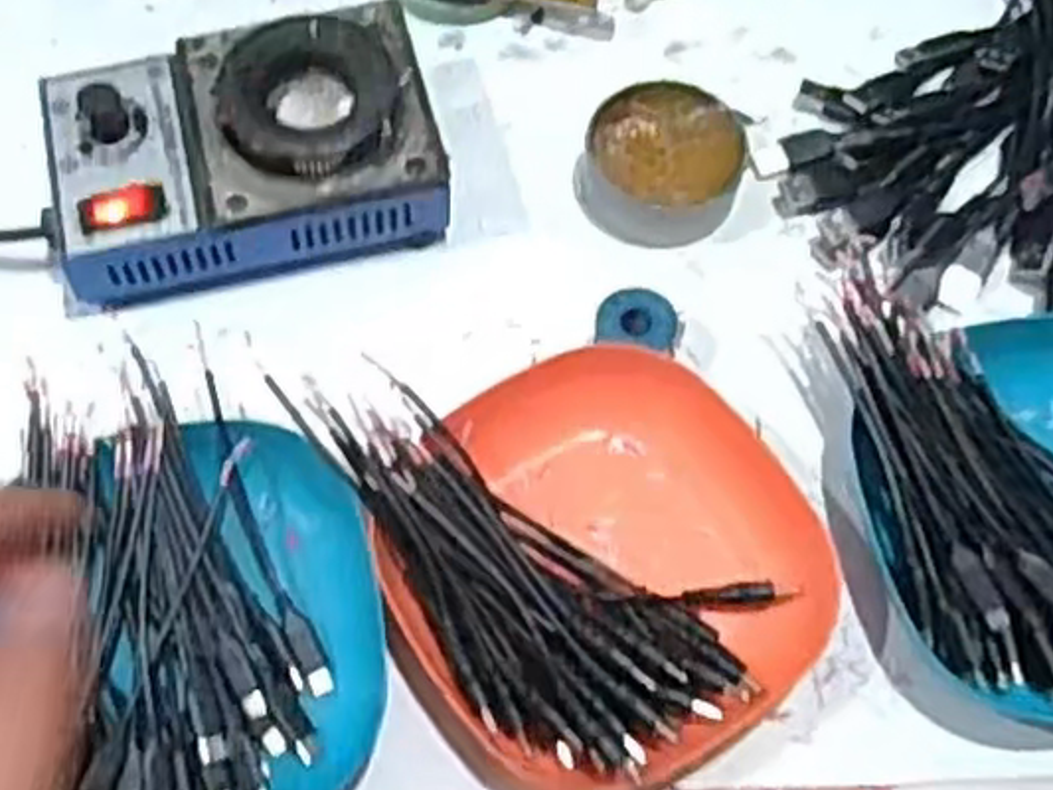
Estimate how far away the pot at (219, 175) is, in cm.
52.0
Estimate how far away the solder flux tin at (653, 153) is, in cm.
53.7
